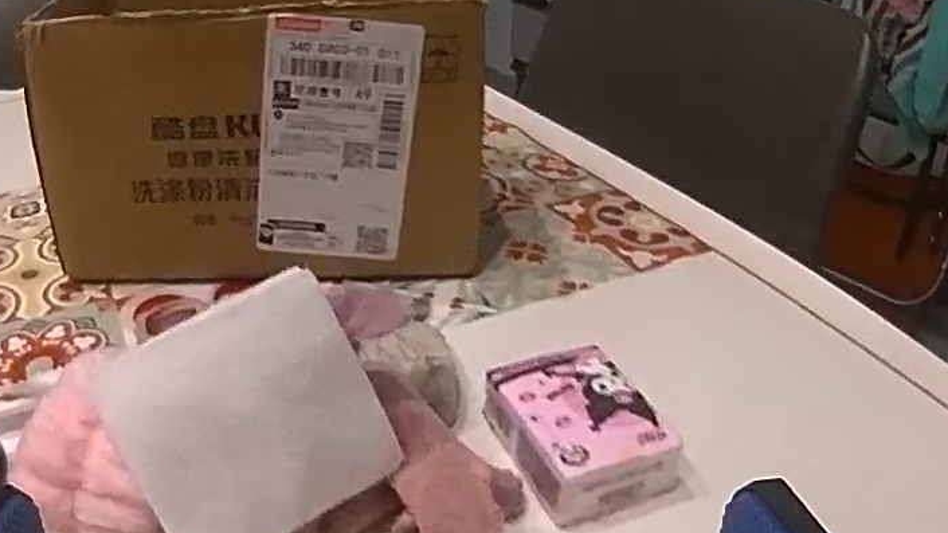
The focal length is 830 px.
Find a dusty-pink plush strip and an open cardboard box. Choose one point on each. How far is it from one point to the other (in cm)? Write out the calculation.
Dusty-pink plush strip: at (462, 522), depth ≈ 25.6 cm
Open cardboard box: at (255, 118), depth ≈ 39.5 cm
Gap in the image plane ≈ 17.4 cm
Depth gap = 39.5 - 25.6 = 13.9 cm
Straight-line distance = √(gap in the image plane² + depth gap²) = √(17.4² + 13.9²) = 22.3 cm
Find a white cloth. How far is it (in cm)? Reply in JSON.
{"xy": [255, 416], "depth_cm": 25.0}
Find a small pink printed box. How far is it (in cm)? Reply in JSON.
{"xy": [582, 435], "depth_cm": 29.0}
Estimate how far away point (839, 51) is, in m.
0.50
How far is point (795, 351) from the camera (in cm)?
37.6
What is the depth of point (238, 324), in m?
0.25
